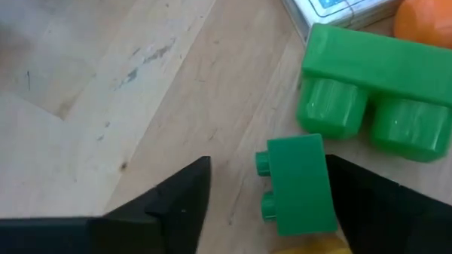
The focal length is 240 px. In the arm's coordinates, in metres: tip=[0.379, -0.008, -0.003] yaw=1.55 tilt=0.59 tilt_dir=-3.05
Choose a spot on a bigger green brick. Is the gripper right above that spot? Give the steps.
Bigger green brick: pixel (392, 96)
Spot straight below the gripper: (265, 163)
Offset right in the image ~ 0.045 m
Offset up in the image ~ 0.021 m
Image right, in the arm's axes = (cos(yaw), sin(yaw)) = (cos(1.55), sin(1.55)) = (0.021, 1.000)
Image up, in the arm's axes = (-sin(yaw), cos(yaw)) = (-1.000, 0.021)
Move = offset right * image right + offset up * image up = 0.045 * (0.021, 1.000) + 0.021 * (-1.000, 0.021) = (-0.020, 0.045) m
Target = tip + move = (0.379, -0.008) + (-0.020, 0.045) = (0.359, 0.037) m
Length of the move = sqrt((-0.020)**2 + 0.045**2) = 0.049 m
Lined up (within 0.02 m)? 0.049 >= 0.02, so no
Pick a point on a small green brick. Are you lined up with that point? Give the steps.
Small green brick: pixel (297, 184)
Spot straight below the gripper: (265, 163)
Offset right in the image ~ 0.009 m
Offset up in the image ~ -0.009 m
Image right, in the arm's axes = (cos(yaw), sin(yaw)) = (cos(1.55), sin(1.55)) = (0.021, 1.000)
Image up, in the arm's axes = (-sin(yaw), cos(yaw)) = (-1.000, 0.021)
Move = offset right * image right + offset up * image up = 0.009 * (0.021, 1.000) + (-0.009) * (-1.000, 0.021) = (0.009, 0.009) m
Target = tip + move = (0.379, -0.008) + (0.009, 0.009) = (0.388, 0.001) m
Length of the move = sqrt(0.009**2 + 0.009**2) = 0.013 m
Lined up (within 0.02 m)? 0.013 < 0.02, so yes
